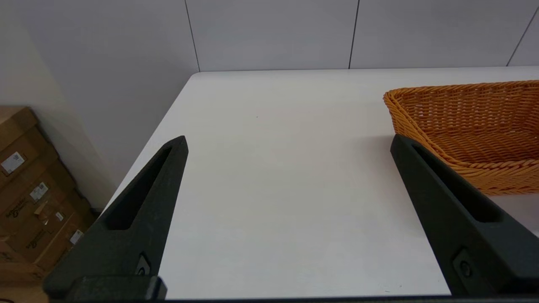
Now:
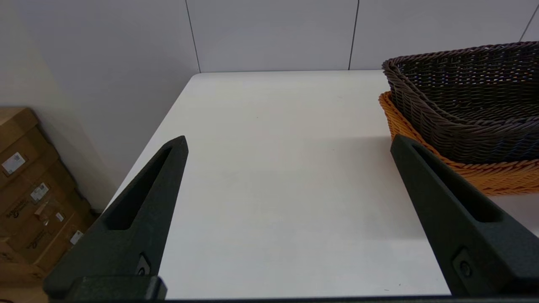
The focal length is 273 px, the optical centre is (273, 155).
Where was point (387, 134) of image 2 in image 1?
[391, 133]
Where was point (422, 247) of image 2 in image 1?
[423, 247]
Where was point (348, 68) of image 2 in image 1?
[349, 67]
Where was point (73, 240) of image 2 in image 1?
[73, 240]
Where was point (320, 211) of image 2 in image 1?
[321, 211]
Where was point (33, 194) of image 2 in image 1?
[32, 194]
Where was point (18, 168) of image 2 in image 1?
[17, 168]
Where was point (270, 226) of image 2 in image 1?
[270, 225]
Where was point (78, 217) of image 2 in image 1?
[78, 216]
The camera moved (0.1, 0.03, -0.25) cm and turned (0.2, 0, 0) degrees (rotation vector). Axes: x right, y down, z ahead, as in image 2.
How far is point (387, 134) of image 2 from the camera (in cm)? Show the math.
In image 1: (391, 133)
Lens distortion: small
Corrected for the turn = (391, 133) rotated by (-0.2, 0, 0) degrees = (391, 134)
Disparity in x = 391 - 387 = 4 px, too small to triangulate
Depth by eye ~ 49.4 cm
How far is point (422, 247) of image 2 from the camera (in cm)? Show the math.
In image 1: (423, 247)
Lens distortion: small
Corrected for the turn = (423, 247) rotated by (-0.2, 0, 0) degrees = (423, 248)
Disparity in x = 423 - 422 = 1 px, too small to triangulate
Depth by eye ~ 32.0 cm
